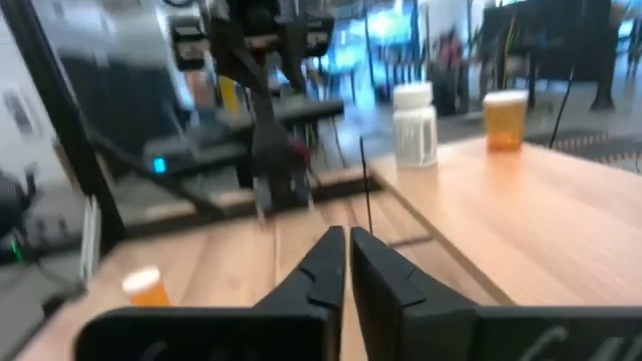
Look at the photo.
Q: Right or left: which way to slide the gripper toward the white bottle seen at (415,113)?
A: Right
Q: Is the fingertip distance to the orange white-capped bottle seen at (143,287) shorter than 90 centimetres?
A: Yes
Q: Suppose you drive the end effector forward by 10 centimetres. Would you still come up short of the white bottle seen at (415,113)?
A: Yes
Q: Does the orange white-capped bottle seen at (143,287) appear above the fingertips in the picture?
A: No
